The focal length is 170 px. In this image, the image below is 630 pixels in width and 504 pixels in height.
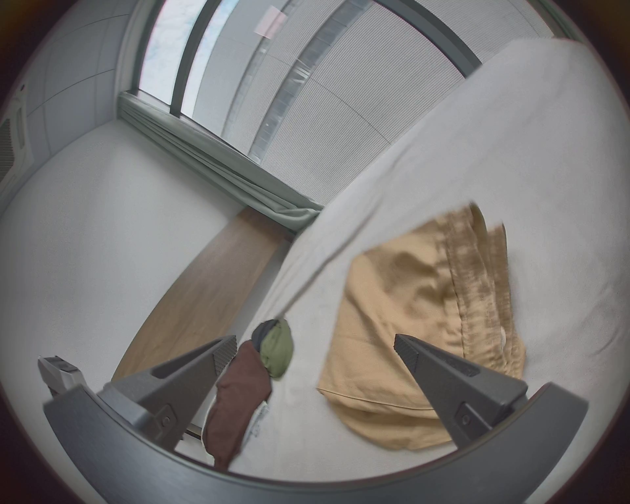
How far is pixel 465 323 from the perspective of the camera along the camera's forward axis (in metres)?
0.09

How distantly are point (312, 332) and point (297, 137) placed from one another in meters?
1.07

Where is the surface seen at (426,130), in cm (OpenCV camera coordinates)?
(40.5, -44.2, 46.3)

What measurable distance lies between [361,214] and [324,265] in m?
0.20

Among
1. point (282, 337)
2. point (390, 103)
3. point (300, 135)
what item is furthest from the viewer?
point (300, 135)

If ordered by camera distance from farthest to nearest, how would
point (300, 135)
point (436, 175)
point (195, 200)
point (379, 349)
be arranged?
point (195, 200)
point (300, 135)
point (436, 175)
point (379, 349)

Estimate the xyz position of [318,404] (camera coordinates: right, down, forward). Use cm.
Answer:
(0.7, 22.7, 20.4)

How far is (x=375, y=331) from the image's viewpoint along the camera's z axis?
16.4 centimetres

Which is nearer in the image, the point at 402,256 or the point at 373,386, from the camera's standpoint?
the point at 373,386

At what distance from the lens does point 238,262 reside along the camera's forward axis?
3.382ft

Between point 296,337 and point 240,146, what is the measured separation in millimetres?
1299

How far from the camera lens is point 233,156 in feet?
3.32

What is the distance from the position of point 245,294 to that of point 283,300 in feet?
1.44

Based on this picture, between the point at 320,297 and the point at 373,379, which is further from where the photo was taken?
the point at 320,297

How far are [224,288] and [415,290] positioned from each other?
3.249 feet

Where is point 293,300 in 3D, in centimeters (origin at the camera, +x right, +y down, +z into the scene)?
(-6.6, 15.3, 53.8)

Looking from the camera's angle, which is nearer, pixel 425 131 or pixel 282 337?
pixel 282 337

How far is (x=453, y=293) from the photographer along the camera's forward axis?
0.11 meters

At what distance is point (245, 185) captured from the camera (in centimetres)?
111.0

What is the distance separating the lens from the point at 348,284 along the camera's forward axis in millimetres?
274

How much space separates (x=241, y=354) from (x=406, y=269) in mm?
526

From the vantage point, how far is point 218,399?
1.210 feet

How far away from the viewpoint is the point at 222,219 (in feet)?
3.76
